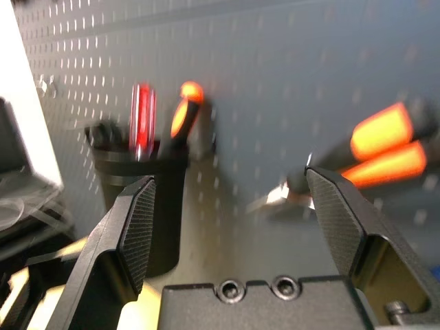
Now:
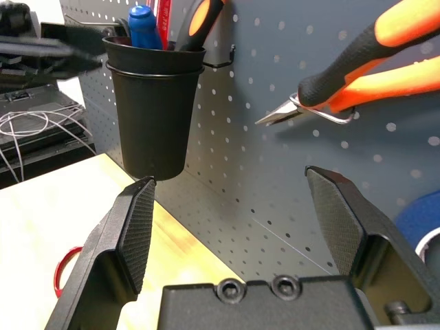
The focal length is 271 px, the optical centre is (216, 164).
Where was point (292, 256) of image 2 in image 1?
out of view
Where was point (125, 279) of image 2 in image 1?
on the gripper
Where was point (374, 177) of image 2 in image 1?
hidden
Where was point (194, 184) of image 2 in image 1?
[187, 268]
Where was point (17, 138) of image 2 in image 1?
out of view
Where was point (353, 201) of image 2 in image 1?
on the gripper
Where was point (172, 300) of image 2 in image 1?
on the gripper
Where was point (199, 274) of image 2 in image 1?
out of view
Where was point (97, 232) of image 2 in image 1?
on the gripper
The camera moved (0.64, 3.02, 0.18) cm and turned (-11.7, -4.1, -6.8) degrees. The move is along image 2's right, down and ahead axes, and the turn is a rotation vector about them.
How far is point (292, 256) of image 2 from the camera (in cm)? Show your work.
In image 1: out of view, so can't triangulate
Depth by eye ≈ 27.9 cm
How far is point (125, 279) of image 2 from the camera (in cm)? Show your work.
In image 1: it moves with the camera, so can't triangulate
Depth by eye ≈ 8.8 cm
